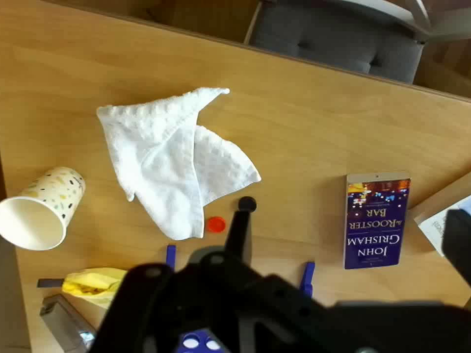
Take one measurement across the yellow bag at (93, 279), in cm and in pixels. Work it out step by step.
Actual size ≈ 5.8 cm
Edges: (86, 300), (98, 268)
Size in the image = √((98 - 86)² + (300 - 268)²) = 34 px
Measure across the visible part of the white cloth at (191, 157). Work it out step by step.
Actual size ≈ 18.2 cm
Edges: (119, 183), (233, 143)
Size in the image = √((233 - 119)² + (183 - 143)²) = 121 px
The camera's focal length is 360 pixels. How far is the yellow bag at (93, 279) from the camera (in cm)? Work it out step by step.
Depth = focal length × actual size / size in the image = 360 × 5.8 / 34 = 61.4 cm
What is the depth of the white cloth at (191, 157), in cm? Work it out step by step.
Depth = focal length × actual size / size in the image = 360 × 18.2 / 121 = 54.1 cm
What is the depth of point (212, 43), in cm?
48.5
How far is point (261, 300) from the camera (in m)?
0.09
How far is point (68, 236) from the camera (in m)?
0.64
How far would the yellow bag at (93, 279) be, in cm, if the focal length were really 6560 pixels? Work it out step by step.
Depth = focal length × actual size / size in the image = 6560 × 5.8 / 34 = 1119.1 cm
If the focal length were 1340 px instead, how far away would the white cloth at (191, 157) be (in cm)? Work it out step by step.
Depth = focal length × actual size / size in the image = 1340 × 18.2 / 121 = 201.6 cm
